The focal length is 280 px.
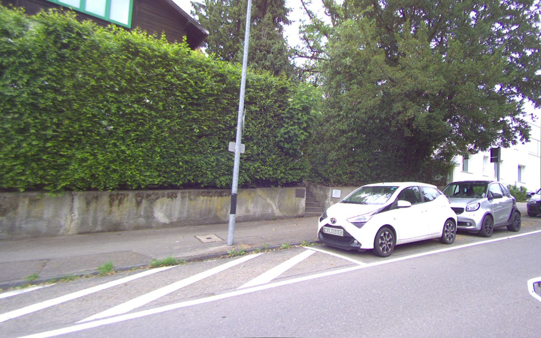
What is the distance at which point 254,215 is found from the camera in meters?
9.18

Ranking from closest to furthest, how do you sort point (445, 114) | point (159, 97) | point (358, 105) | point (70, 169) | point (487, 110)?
point (70, 169) → point (159, 97) → point (358, 105) → point (487, 110) → point (445, 114)

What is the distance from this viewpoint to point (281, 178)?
32.3 ft

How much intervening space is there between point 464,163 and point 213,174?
88.6 ft

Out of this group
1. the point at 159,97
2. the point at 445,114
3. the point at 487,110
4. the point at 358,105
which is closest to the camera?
the point at 159,97

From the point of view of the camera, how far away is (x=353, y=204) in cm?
577

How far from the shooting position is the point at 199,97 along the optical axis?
309 inches

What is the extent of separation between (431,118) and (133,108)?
364 inches

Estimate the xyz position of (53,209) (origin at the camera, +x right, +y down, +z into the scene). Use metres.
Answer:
(-5.16, 0.87, 6.55)

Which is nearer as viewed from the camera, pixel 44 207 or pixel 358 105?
pixel 44 207

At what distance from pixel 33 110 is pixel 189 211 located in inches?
165

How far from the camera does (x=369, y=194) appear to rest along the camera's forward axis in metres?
7.50

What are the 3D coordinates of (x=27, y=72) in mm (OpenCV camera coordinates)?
(-5156, -1990, 5839)

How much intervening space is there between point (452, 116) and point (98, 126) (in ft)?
39.8

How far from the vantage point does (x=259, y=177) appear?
949 cm

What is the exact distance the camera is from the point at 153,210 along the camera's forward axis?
7.64 m

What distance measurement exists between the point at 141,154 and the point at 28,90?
252 centimetres

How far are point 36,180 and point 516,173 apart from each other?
4246 cm

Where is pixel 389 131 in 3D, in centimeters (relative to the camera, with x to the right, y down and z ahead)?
(537, -176, 1274)

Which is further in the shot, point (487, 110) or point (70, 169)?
point (487, 110)

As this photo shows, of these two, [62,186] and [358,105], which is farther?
[358,105]

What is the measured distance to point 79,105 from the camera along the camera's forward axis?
627 cm

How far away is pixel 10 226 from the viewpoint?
615 centimetres
